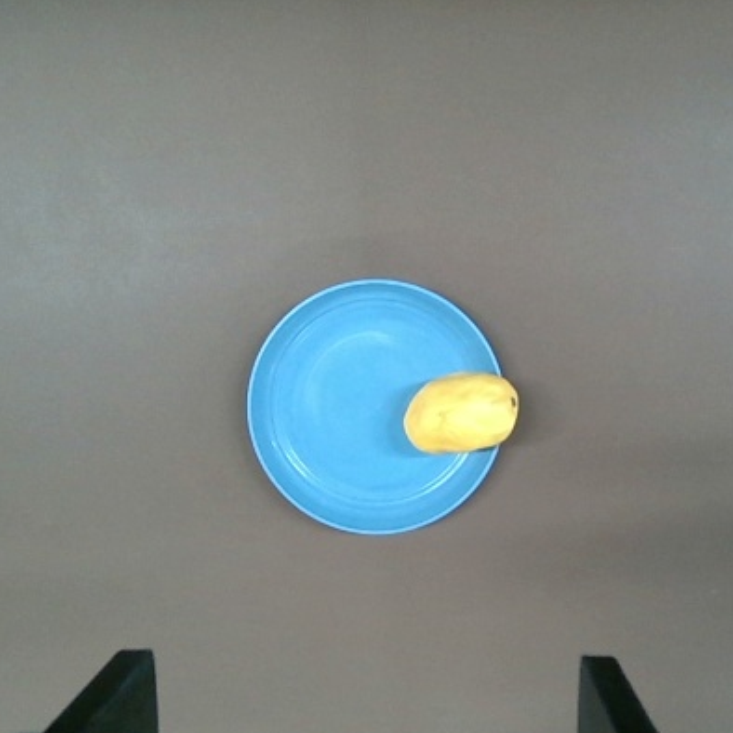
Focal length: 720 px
If the yellow-tan potato were slid right in the camera's view with the gripper held still, would the two get closer? Answer: no
From the wrist camera's view, if the gripper slides right, is it moving away from or toward the yellow-tan potato? Answer: toward
